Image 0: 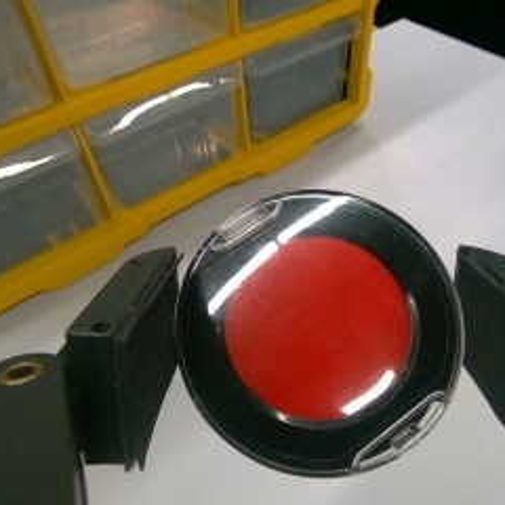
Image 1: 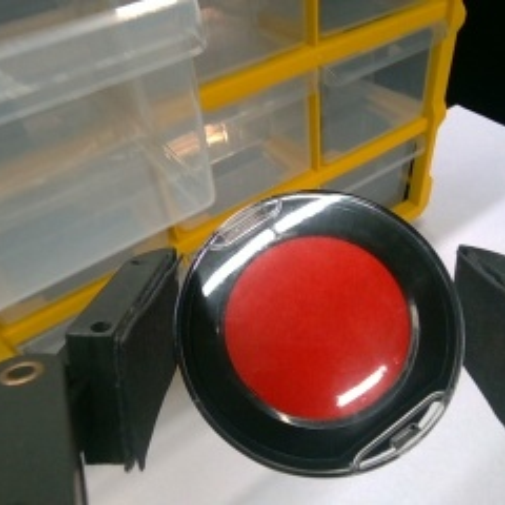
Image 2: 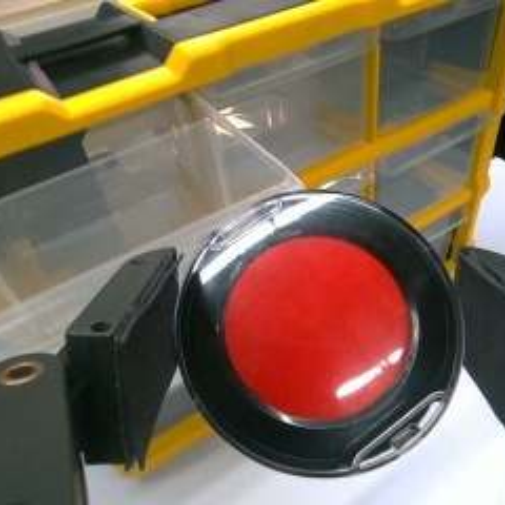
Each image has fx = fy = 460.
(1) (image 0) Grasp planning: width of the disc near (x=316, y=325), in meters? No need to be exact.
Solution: 0.05
